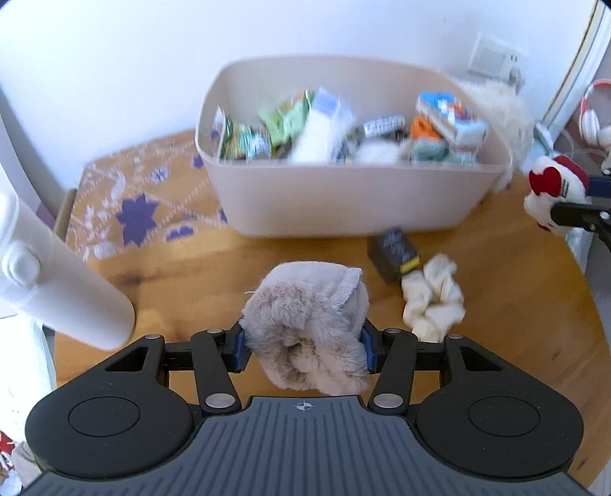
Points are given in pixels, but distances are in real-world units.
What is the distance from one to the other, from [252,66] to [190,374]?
35.3cm

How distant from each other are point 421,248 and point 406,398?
0.741ft

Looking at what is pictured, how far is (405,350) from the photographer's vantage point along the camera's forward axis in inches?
3.12

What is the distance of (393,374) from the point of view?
0.07m

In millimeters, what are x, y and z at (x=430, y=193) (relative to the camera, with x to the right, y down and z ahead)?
(112, -53, 183)

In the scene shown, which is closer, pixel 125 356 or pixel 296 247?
pixel 125 356

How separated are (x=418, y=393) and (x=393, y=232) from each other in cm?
16.6

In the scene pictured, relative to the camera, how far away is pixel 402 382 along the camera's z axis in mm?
61

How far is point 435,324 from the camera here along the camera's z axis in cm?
18.5

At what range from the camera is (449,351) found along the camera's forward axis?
0.241ft

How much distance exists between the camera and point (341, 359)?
0.10m

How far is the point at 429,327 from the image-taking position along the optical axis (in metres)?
0.19

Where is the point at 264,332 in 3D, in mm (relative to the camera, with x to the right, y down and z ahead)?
(-20, 38, 108)

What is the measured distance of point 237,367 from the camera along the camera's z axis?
8.8 centimetres

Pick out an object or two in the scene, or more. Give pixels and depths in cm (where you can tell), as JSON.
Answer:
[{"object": "white bottle", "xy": [57, 282]}, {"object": "beige bin", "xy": [343, 205]}, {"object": "cream scrunchie", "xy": [433, 301], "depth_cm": 20.1}, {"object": "small black box", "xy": [393, 253], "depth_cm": 21.3}, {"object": "wooden table", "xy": [191, 279]}, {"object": "grey furry sock", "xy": [306, 328]}]

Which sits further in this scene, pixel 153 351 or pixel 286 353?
pixel 286 353

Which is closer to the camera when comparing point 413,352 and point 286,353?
point 413,352

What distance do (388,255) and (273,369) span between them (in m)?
0.15
